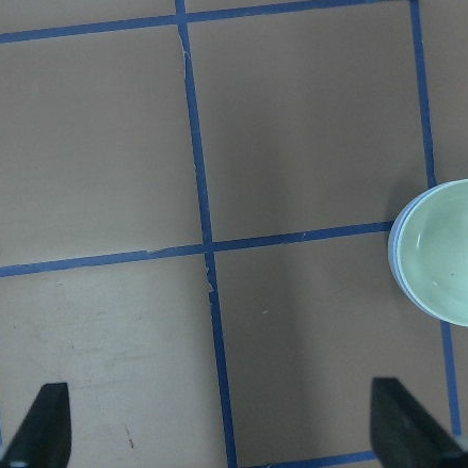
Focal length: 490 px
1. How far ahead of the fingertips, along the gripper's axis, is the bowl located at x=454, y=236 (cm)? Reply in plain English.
To be level with the bowl located at x=454, y=236, the gripper must still advance 35.5 cm.
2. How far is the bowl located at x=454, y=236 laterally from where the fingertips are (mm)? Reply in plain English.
The left/right gap between the gripper fingers and the bowl located at x=454, y=236 measures 275 mm to the right.
